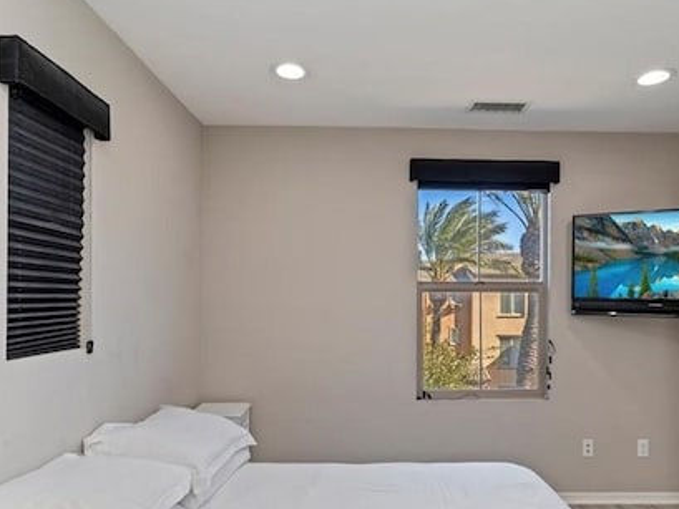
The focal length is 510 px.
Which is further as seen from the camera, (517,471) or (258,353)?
(258,353)

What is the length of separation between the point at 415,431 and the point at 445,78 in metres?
2.30

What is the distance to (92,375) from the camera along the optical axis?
7.10 feet

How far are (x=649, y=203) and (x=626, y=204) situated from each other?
174 millimetres

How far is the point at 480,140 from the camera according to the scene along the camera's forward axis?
363cm

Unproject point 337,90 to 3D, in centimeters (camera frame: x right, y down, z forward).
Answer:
(0, -93, 299)

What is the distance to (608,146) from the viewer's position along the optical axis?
361 centimetres

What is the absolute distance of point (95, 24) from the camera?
2.26m

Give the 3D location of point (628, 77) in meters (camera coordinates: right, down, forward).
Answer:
(1.55, -0.95, 2.70)

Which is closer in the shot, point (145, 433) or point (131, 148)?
point (145, 433)

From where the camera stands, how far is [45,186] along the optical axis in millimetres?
1921

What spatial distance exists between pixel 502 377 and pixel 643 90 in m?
2.04

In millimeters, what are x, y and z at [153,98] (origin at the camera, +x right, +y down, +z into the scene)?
(-983, -827, 2857)

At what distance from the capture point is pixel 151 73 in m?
2.83

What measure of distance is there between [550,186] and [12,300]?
3224 mm

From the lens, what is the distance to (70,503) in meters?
1.42

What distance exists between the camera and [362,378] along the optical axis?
3.54m

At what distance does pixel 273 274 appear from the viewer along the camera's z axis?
11.9ft

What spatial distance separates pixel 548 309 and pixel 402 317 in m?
1.05

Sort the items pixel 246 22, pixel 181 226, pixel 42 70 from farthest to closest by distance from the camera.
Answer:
1. pixel 181 226
2. pixel 246 22
3. pixel 42 70

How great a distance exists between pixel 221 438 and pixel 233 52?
1.83m

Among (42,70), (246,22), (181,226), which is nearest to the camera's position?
(42,70)

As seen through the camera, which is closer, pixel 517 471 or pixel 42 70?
pixel 42 70
